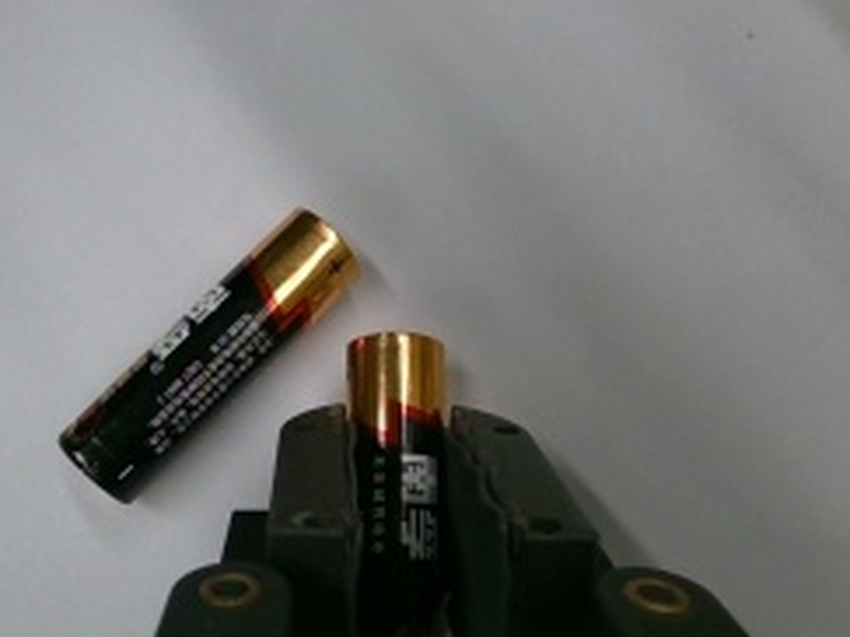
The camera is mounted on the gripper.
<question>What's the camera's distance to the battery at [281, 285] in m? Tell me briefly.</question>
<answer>From the lens, the battery at [281, 285] is about 0.108 m away.</answer>
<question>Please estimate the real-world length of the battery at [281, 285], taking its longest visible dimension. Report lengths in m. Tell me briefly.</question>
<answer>The object referred to as the battery at [281, 285] is roughly 0.049 m long.</answer>
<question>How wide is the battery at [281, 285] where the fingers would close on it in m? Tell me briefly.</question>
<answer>To fit around the battery at [281, 285], the fingers should spread 0.013 m.</answer>
